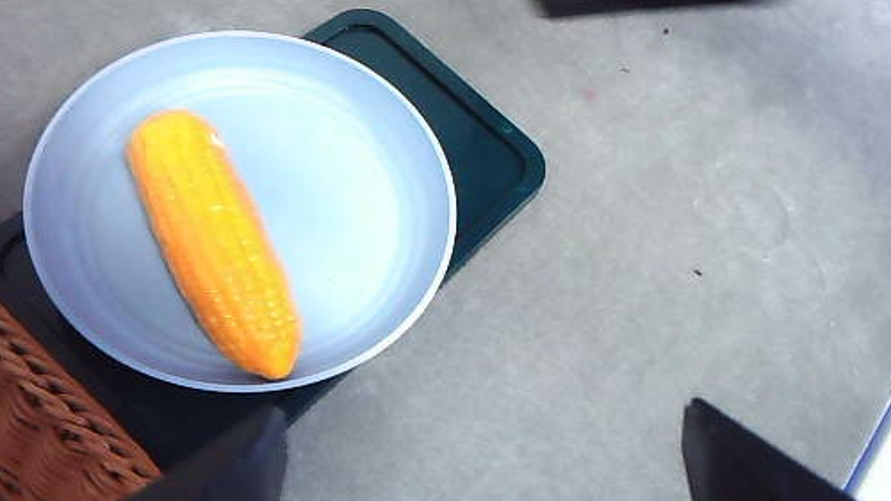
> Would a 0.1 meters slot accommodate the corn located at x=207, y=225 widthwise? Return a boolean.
True
